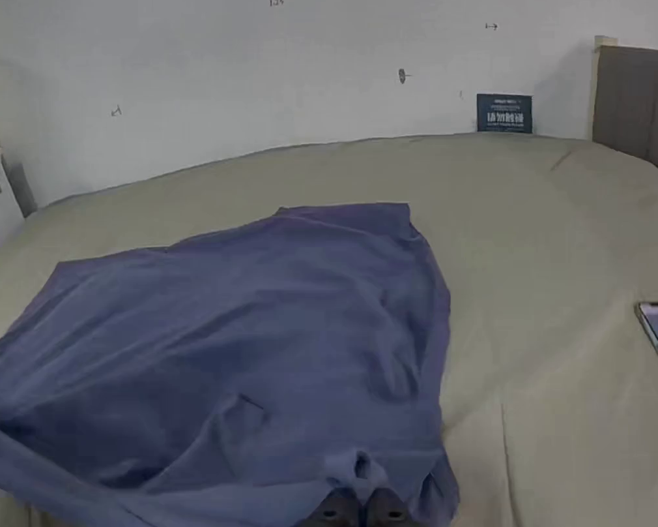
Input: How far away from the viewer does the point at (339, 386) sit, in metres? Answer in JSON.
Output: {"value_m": 0.264}
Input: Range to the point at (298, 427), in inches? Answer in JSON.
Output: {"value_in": 9.4}
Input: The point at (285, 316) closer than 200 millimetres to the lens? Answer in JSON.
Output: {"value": false}
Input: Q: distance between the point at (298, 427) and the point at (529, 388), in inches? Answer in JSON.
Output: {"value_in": 7.1}
